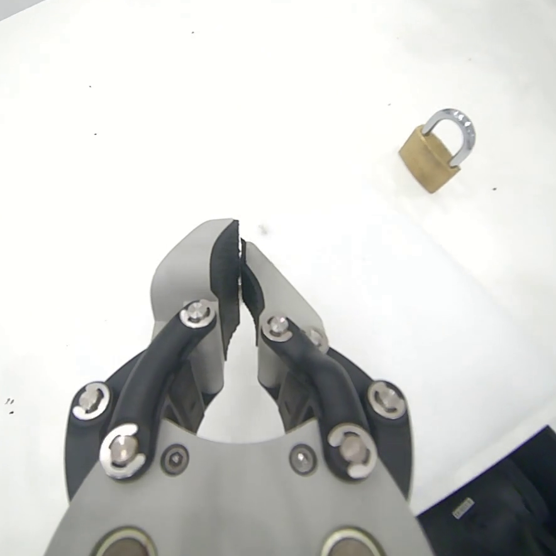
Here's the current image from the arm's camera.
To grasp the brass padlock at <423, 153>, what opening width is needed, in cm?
4.0 centimetres

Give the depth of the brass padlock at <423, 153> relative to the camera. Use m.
0.223 metres

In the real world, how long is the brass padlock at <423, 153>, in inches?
2.3 inches

